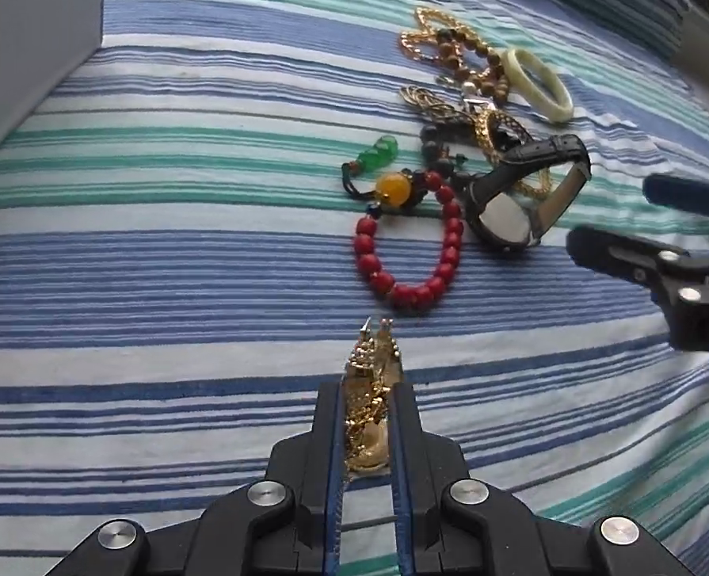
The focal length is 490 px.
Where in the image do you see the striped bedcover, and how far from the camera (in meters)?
[129,319], 0.173 meters

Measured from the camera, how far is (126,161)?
8.16 inches

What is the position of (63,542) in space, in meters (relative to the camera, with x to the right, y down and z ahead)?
(-0.096, 0.085, 0.125)

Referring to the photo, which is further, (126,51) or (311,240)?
(126,51)

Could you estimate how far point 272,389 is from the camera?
0.180 meters

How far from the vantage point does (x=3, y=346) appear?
14.8 centimetres

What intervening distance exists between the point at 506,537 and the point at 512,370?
166mm

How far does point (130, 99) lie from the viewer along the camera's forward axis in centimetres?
22.6

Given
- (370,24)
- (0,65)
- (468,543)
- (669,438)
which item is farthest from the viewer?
(370,24)

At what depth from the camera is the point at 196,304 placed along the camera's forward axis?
0.186 m

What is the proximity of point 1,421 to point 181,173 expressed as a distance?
135 millimetres

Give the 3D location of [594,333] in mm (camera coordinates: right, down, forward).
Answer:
(135, 26, 252)

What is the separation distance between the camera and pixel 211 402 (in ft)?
0.554

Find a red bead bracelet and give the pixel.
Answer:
(410, 256)

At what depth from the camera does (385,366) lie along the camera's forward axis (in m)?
0.140

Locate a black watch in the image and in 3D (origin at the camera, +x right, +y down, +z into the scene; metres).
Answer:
(513, 208), at (0.091, -0.045, 0.265)

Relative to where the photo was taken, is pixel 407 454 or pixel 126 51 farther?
pixel 126 51

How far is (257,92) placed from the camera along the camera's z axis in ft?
0.848

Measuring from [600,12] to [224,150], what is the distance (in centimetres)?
66.0

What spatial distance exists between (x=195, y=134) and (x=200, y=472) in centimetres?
16.2
